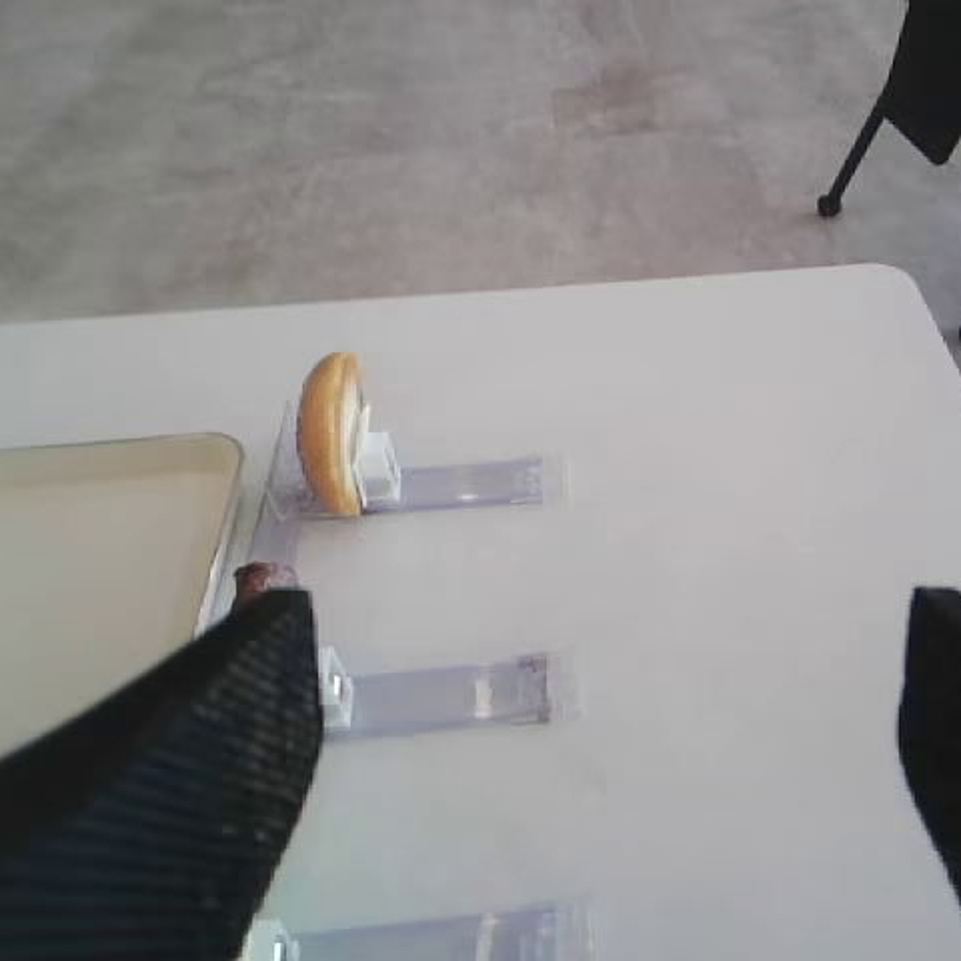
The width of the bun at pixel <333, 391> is thirty millimetres.
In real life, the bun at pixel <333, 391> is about eighty-eight millimetres long.
